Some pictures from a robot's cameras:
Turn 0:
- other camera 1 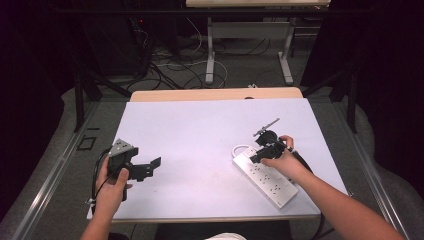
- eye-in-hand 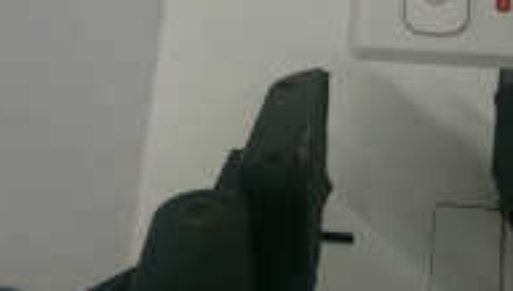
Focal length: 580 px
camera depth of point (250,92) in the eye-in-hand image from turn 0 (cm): 12.6
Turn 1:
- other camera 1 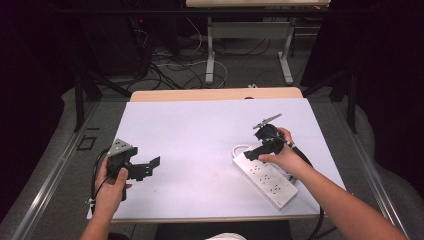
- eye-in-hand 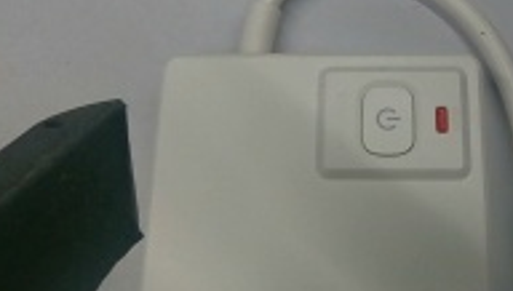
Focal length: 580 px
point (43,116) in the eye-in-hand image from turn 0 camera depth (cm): 16.7
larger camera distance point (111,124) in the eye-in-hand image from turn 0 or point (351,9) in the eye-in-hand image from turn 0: point (111,124) in the eye-in-hand image from turn 0
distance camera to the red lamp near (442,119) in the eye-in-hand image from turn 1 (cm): 14.1
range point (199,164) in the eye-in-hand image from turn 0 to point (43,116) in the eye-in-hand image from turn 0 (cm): 6.0
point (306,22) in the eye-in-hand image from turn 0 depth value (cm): 12.3
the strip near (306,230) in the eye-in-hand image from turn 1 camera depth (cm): 14.6
